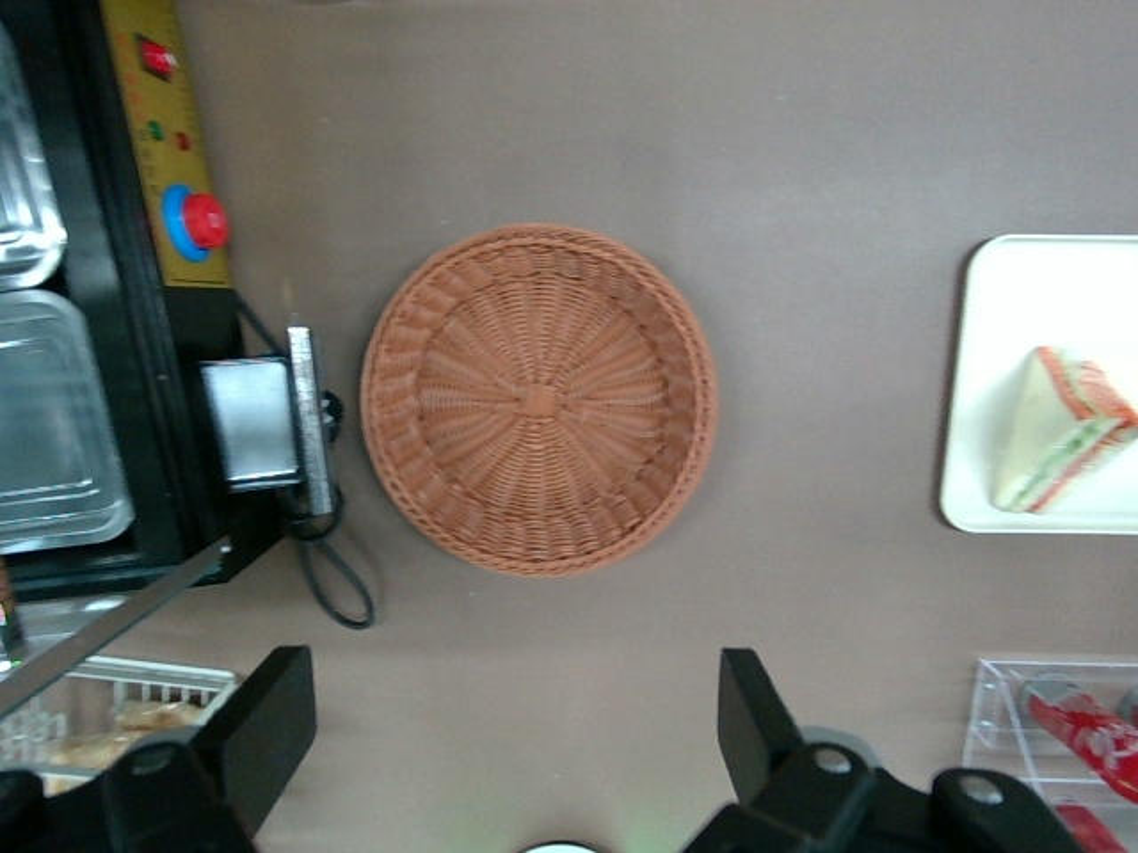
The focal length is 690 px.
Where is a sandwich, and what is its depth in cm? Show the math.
Location: (1060, 432)
Opposite edges: (1052, 504), (1091, 361)
Apparent size = √((1091 − 1052)² + (504 − 361)²) = 148 px
True size ≈ 12.7 cm
Depth = focal length × true size ÷ apparent size = 690 × 12.7 ÷ 148 = 59.2 cm
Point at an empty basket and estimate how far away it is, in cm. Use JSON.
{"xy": [539, 395], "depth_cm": 60.5}
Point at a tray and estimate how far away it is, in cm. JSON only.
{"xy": [996, 356], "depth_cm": 60.6}
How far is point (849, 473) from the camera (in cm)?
63.3
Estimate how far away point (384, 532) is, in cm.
65.0
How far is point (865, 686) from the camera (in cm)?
67.5
